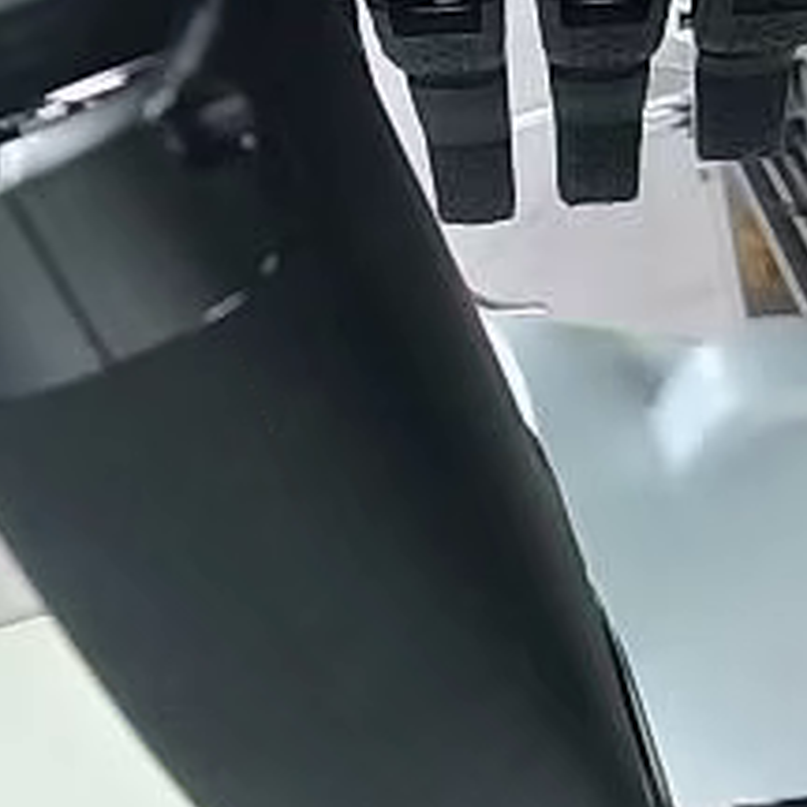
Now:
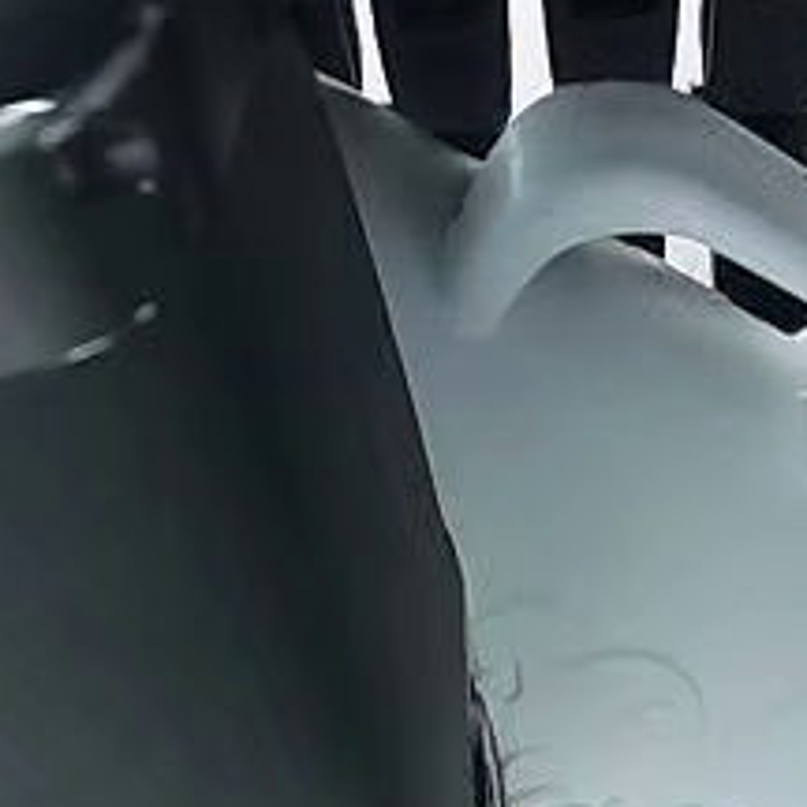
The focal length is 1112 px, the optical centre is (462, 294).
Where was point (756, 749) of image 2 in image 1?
hidden
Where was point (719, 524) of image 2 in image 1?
hidden
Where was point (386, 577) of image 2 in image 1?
on the gripper
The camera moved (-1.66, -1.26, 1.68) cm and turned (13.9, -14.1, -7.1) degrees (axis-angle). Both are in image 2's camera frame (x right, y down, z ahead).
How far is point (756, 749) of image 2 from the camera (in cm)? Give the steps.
Match in image 1: hidden, so can't triangulate
Depth by eye ≈ 13.3 cm
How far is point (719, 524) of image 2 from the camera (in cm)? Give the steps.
Match in image 1: hidden, so can't triangulate
Depth by eye ≈ 12.5 cm
